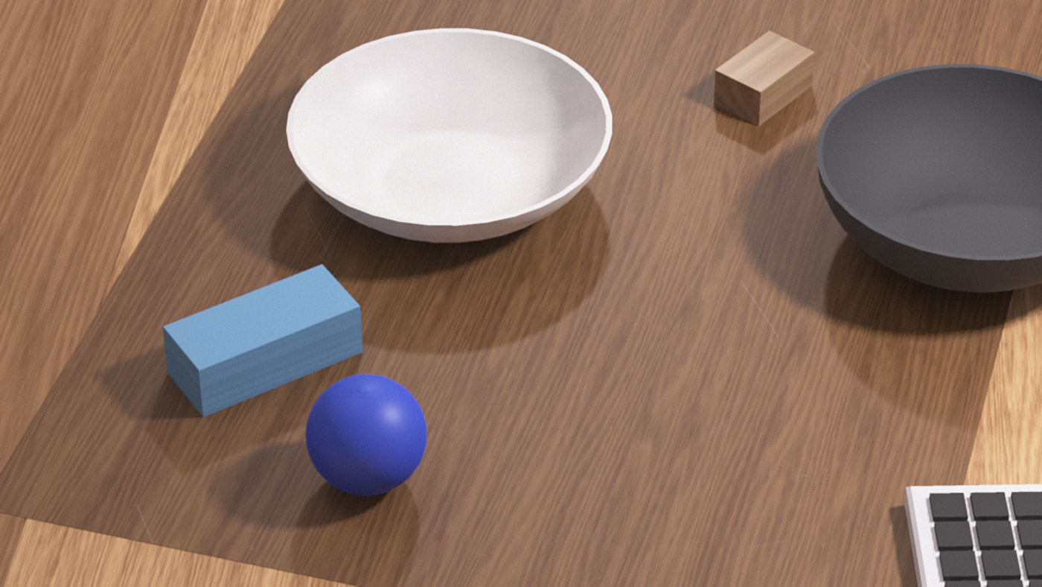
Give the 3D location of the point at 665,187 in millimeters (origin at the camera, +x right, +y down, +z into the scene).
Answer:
(77, -56, 1619)

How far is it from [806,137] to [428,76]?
0.21m

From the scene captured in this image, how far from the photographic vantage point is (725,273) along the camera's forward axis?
1.56 m

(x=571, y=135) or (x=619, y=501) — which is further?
(x=571, y=135)

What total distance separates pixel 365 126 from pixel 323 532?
0.30 m

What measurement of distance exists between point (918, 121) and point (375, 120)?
290mm

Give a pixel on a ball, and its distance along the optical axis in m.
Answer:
(365, 434), 1.403 m

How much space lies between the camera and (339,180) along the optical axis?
1605mm

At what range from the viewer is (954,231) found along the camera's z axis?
62.33 inches

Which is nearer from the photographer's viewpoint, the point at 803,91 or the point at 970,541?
the point at 970,541

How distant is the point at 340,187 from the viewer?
1.60 metres

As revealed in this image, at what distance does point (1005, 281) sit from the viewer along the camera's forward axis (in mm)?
1505

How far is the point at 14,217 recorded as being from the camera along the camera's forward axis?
297.1 cm

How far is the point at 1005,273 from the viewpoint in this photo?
1.50 meters

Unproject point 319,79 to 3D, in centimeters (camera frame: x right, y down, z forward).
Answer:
(-10.7, -11.4, 162.8)

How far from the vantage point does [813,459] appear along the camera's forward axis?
145.9cm

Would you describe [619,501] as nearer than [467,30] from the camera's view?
Yes

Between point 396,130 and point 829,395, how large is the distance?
30.0 cm
